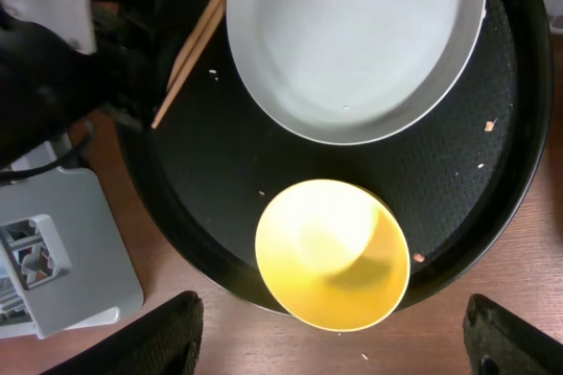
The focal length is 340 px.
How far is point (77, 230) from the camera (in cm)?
34.5
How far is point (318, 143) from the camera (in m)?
0.284
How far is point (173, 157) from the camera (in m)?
0.335
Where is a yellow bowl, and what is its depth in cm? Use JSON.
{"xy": [330, 242], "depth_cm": 29.5}
